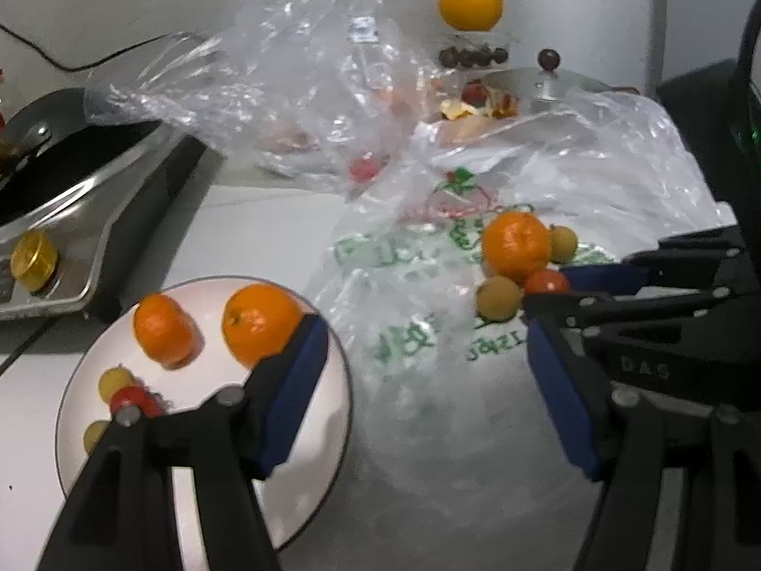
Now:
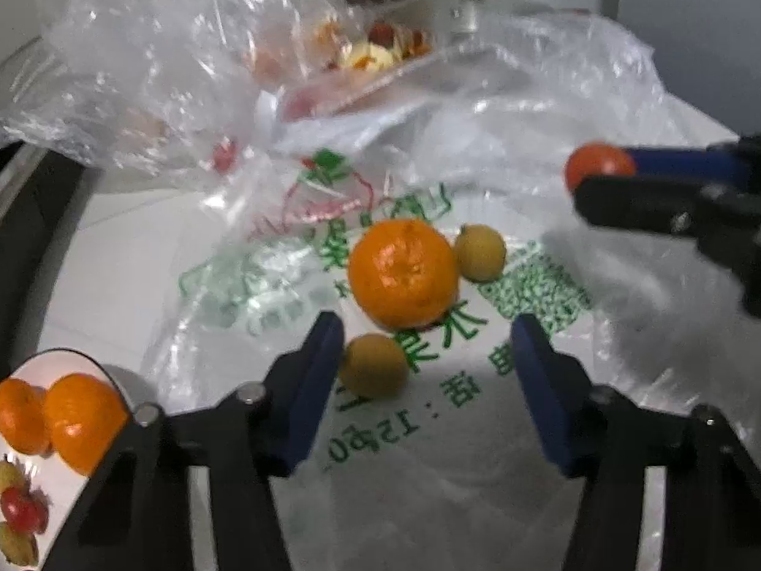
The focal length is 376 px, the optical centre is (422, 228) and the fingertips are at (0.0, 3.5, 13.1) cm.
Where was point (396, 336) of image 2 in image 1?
[514, 281]
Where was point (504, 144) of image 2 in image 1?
[576, 180]
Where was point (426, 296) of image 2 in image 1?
[536, 255]
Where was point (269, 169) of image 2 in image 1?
[421, 176]
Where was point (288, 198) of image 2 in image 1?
[430, 198]
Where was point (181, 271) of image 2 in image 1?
[338, 239]
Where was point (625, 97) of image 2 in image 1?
[658, 152]
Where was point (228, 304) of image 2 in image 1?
[383, 263]
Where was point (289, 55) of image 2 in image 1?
[416, 100]
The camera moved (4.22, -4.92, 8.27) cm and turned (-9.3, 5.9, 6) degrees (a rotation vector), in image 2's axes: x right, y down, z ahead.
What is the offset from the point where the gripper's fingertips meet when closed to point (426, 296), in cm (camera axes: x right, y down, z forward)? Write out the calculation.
Same point in image 1: (536, 255)
Lens distortion: small
Without the rotation = (536, 255) rotated by (9.3, -5.9, -6) degrees = (494, 184)
Shift in y = 184 - 296 = -112 px
Pixels from centre = 184 - 228 = -44 px
Depth = (focal length * move down - pixels from centre * move ahead) / shift = (376 * (-4.92) - (-44) * 8.27) / (-112) = (-1849.92 - (-363.88)) / (-112) = -1486.04 / (-112) = 13.3 cm
Right of the camera = (x - centre x) * depth / focal length = (426 - 422) * 13.3 / 376 = 0.1 cm
Down from the camera = (y - centre y) * depth / focal length = (296 - 228) * 13.3 / 376 = 2.4 cm
From the fingertips = (right, down, depth) - fingertips = (0.1, 2.4, 13.3) - (0.0, 3.5, 13.1) = (0.1, -1.1, 0.2) cm
Between the fingers? maybe
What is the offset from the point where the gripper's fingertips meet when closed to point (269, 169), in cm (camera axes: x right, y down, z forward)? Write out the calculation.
Same point in image 1: (421, 176)
Lens distortion: too large to triangulate
Estimated depth ≈ 17.5 cm
Right of the camera ≈ -7.7 cm
Down from the camera ≈ -2.9 cm
From the fingertips = (right, down, depth) - fingertips = (-7.7, -2.9, 17.5) - (0.0, 3.5, 13.1) = (-7.7, -6.4, 4.4) cm
Between the fingers? no
